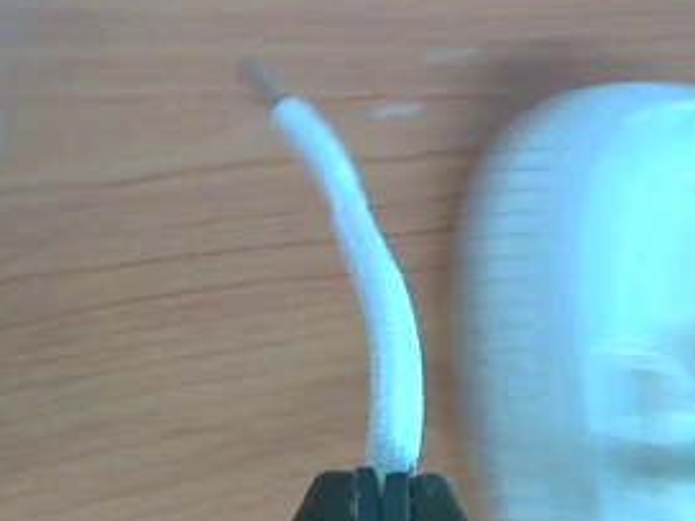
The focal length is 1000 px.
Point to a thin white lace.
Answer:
(351, 243)

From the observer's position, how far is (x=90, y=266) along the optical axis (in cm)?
20.5

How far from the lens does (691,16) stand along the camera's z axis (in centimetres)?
30.0

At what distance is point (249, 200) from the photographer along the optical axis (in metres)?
0.22

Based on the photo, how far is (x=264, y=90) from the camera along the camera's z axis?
0.761 feet

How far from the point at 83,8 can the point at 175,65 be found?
2.3cm

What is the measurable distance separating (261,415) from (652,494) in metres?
0.08

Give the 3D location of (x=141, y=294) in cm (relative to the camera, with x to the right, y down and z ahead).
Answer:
(-4.2, 0.7, 20.8)

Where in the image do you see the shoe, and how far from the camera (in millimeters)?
(693, 402), 202 millimeters

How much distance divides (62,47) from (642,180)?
12.8cm

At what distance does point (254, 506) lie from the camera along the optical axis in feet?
0.68

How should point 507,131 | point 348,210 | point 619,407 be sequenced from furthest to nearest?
point 507,131, point 348,210, point 619,407

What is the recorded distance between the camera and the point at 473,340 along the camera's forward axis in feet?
0.76

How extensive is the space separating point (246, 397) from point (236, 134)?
59 mm

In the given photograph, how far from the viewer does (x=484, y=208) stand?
235 millimetres

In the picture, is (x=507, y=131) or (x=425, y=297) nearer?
(x=425, y=297)

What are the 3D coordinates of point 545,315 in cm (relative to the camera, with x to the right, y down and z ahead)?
(4.1, 1.1, 20.9)

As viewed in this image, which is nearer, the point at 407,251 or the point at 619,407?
the point at 619,407

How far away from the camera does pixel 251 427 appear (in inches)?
8.28
